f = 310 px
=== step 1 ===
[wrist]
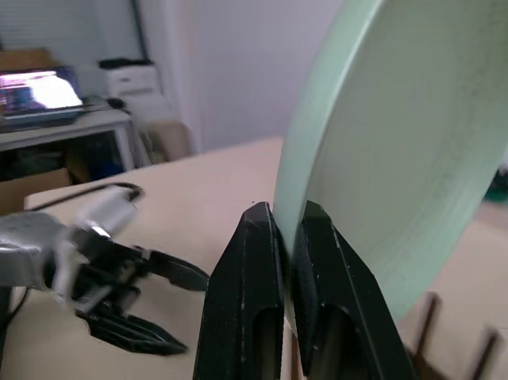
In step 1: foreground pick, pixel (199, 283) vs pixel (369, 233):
Pixel (369, 233)
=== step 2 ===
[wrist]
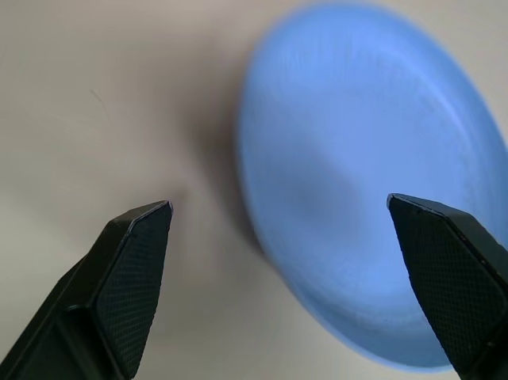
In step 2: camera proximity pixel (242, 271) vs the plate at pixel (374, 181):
Pixel (242, 271)
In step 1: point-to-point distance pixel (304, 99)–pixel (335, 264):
4 centimetres
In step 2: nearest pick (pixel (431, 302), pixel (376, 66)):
Pixel (431, 302)
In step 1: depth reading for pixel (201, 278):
27 centimetres
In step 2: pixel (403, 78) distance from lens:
20 centimetres
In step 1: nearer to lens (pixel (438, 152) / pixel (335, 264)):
Pixel (335, 264)
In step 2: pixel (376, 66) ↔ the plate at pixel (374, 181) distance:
8 centimetres
